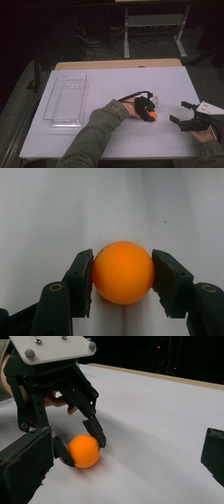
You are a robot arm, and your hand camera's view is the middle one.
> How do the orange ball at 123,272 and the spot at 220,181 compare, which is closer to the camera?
the orange ball at 123,272
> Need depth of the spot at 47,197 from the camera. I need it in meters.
0.145 m
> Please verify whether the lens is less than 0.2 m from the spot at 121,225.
yes
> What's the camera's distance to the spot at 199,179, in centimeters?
14.8 cm
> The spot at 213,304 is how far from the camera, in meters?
0.056 m
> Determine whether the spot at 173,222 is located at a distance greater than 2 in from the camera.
yes
